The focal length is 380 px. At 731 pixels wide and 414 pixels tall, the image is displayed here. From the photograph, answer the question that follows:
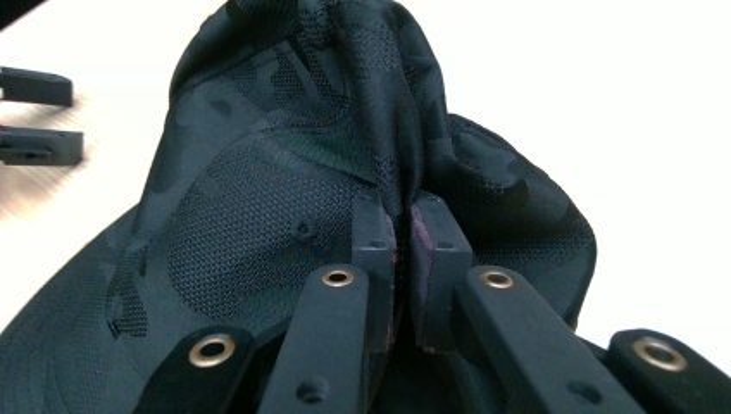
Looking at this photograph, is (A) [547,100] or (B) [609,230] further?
(A) [547,100]

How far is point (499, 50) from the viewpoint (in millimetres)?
236

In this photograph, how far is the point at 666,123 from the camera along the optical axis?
18.8cm

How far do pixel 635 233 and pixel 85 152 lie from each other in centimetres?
33.4

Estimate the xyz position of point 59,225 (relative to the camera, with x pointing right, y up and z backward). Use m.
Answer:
(-0.189, -0.011, -0.230)

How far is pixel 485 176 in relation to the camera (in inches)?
3.95

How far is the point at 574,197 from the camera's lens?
17.7cm

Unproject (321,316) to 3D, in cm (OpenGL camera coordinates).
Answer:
(-0.7, -1.8, -6.2)

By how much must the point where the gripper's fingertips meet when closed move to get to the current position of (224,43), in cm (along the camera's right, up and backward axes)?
(-6.6, 7.3, -3.9)

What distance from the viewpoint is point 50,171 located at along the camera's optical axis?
257mm

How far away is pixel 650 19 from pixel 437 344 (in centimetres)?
26.3

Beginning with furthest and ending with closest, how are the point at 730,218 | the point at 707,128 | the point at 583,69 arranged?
1. the point at 583,69
2. the point at 707,128
3. the point at 730,218

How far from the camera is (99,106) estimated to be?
288 millimetres

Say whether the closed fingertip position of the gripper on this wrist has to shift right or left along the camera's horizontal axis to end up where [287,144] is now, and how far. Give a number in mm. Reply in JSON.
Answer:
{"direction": "left", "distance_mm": 33}

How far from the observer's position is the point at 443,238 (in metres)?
0.08

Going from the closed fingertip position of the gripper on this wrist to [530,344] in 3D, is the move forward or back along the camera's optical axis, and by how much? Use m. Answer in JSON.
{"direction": "back", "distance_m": 0.057}

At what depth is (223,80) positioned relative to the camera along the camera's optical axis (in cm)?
16.1

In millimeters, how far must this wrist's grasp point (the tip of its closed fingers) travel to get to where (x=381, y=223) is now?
26

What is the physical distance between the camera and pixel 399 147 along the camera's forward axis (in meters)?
0.10

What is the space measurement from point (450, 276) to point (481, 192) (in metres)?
0.03

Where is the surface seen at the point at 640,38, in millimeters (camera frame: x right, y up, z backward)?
(165, 101, -223)

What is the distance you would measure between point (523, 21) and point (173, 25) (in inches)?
11.34

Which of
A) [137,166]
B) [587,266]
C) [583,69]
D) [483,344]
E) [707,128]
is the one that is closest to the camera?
[483,344]

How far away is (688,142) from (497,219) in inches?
5.85

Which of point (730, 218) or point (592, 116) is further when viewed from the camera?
point (592, 116)

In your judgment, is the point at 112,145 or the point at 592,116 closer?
the point at 592,116

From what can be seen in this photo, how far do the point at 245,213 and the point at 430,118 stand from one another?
60mm
